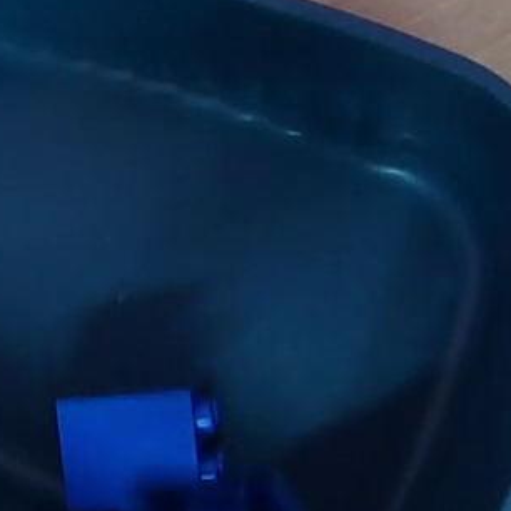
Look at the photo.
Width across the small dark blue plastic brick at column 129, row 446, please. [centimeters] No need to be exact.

3 cm

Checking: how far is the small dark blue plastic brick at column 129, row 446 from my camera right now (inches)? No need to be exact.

7 in

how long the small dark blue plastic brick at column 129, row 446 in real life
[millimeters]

44 mm

